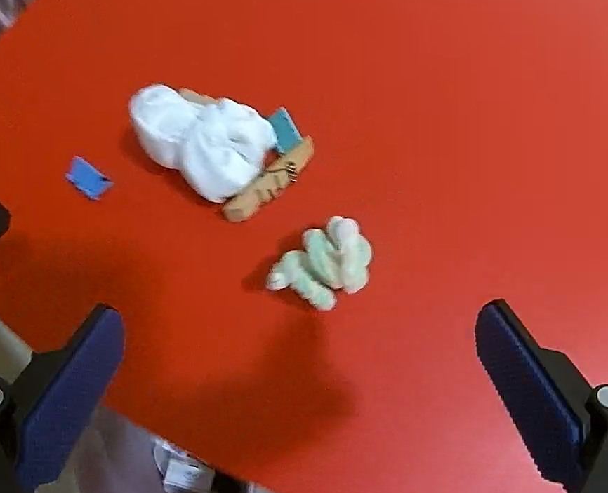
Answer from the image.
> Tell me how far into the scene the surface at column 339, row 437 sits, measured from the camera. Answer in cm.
roughly 17.9 centimetres
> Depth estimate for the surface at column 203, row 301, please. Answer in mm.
roughly 202 millimetres
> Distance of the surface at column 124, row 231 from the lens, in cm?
roughly 21.5 centimetres
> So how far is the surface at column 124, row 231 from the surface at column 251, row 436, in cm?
roughly 12.2 centimetres
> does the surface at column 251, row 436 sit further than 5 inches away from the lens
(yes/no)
yes
